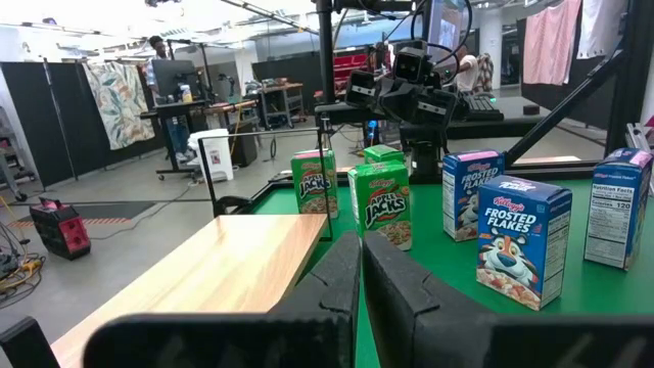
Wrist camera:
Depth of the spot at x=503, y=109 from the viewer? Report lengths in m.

1.10

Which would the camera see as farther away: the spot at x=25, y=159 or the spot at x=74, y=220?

spot at x=25, y=159

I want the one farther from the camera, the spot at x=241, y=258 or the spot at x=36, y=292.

spot at x=36, y=292

